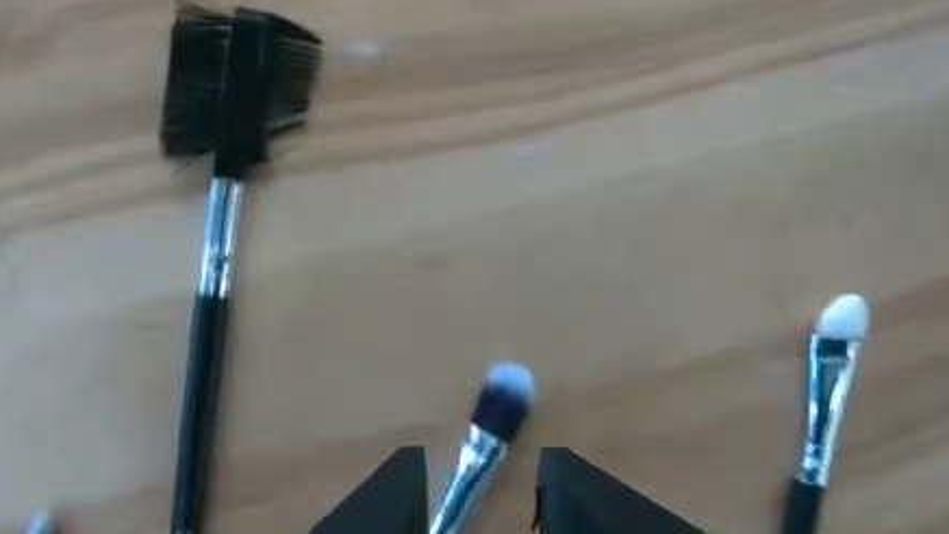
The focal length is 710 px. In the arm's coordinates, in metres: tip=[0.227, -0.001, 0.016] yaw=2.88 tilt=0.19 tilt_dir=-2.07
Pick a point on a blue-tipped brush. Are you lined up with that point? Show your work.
Blue-tipped brush: at (483, 430)
Going straight down, the gripper lands at: (473, 419)
Gap right in the image ≈ 0.002 m
Gap up in the image ≈ -0.003 m
Image right, in the arm's axes = (cos(yaw), sin(yaw)) = (cos(2.88), sin(2.88)) = (-0.966, 0.259)
Image up, in the arm's axes = (-sin(yaw), cos(yaw)) = (-0.259, -0.966)
Move = gap right × image right + gap up × image up = 0.002 × (-0.966, 0.259) + (-0.003) × (-0.259, -0.966) = (-0.001, 0.003) m
Goal = tip + move = (0.227, -0.001) + (-0.001, 0.003) = (0.226, 0.002) m
Distance to move = √((-0.001)² + 0.003²) = 0.003 m
Lined up (within 0.02 m)? 0.003 < 0.02, so yes
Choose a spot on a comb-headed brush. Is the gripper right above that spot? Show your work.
Comb-headed brush: at (216, 200)
Going straight down, the gripper lands at: (473, 419)
Gap right in the image ≈ -0.048 m
Gap up in the image ≈ 0.042 m
Image right, in the arm's axes = (cos(yaw), sin(yaw)) = (cos(2.88), sin(2.88)) = (-0.966, 0.259)
Image up, in the arm's axes = (-sin(yaw), cos(yaw)) = (-0.259, -0.966)
Move = gap right × image right + gap up × image up = -0.048 × (-0.966, 0.259) + 0.042 × (-0.259, -0.966) = (0.035, -0.053) m
Goal = tip + move = (0.227, -0.001) + (0.035, -0.053) = (0.262, -0.054) m
Distance to move = √(0.035² + (-0.053)²) = 0.064 m
Lined up (within 0.02 m)? 0.064 ≥ 0.02, so no
